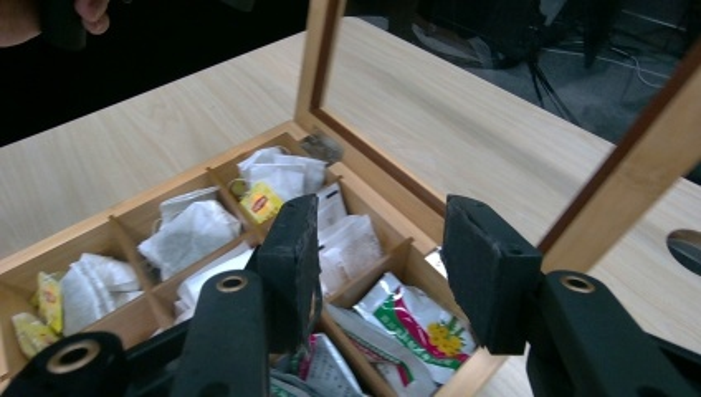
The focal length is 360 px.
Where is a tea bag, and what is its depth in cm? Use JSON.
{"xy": [205, 227], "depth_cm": 24.0}
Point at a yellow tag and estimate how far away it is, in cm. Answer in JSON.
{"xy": [50, 295], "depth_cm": 21.4}
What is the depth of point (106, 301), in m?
0.202
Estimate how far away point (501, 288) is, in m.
0.070
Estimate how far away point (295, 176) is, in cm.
26.3
